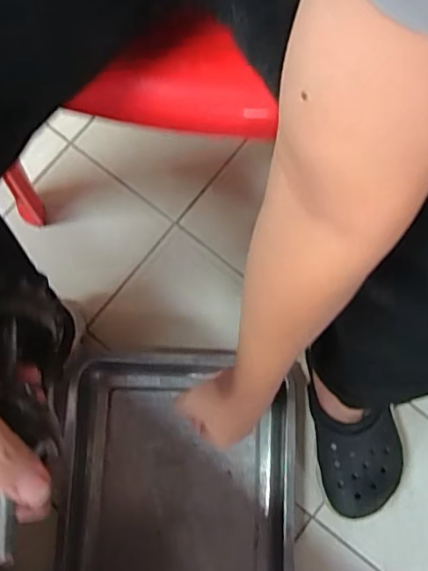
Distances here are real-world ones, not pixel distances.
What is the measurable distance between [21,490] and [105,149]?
0.658 meters

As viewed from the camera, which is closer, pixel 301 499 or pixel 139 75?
pixel 139 75

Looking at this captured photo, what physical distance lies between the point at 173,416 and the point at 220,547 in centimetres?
17.6

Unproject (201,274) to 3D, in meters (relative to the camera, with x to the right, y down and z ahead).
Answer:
(-0.017, -0.015, 0.779)

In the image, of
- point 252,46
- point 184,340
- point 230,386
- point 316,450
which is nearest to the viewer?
point 252,46

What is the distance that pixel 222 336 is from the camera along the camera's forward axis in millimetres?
753

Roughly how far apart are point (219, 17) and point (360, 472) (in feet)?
1.712

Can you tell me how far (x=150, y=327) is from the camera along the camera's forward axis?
29.89 inches

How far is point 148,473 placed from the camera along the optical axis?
2.343 feet

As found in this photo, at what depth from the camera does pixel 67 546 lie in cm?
64.4

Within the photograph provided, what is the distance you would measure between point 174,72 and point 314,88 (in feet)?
0.734

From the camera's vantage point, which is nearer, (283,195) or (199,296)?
(283,195)

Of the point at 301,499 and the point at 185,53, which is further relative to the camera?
the point at 301,499

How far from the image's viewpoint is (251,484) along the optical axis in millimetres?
697

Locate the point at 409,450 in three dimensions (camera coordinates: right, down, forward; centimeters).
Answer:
(25.8, 21.7, 70.4)

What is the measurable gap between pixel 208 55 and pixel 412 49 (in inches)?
10.02

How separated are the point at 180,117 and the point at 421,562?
60.7 cm

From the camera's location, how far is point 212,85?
415mm

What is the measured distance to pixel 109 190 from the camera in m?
0.805

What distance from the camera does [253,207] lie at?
79.7 cm

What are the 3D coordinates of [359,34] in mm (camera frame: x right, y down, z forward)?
(48, -82, 183)

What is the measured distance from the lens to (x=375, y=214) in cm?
25.0

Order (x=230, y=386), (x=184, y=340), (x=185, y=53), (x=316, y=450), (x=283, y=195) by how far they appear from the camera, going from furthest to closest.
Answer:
1. (x=184, y=340)
2. (x=316, y=450)
3. (x=230, y=386)
4. (x=185, y=53)
5. (x=283, y=195)
